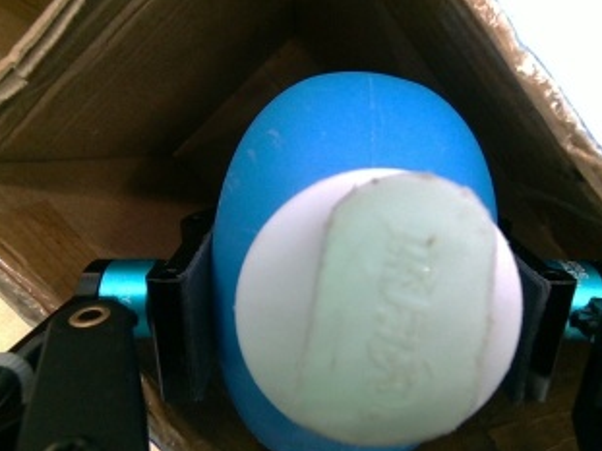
How much distance separates the camera from the point at (x=593, y=204)?
1) 32.1cm
2) 7.8cm
3) 12.5cm
4) 20.1cm
-> 2)
Depth estimate for the point at (x=28, y=55), please.
1) 19.3cm
2) 11.6cm
3) 7.0cm
4) 4.2cm
-> 3)
Where along the depth axis is the point at (x=151, y=268), counting from the camera?
1) 5.7cm
2) 8.3cm
-> 2)
how far away is the point at (x=500, y=64) from the camera in this shot
1) 4.1cm
2) 7.2cm
-> 2)
From the camera, how far is the point at (x=159, y=130)?
1) 8.5cm
2) 17.9cm
3) 4.0cm
4) 37.8cm
-> 2)
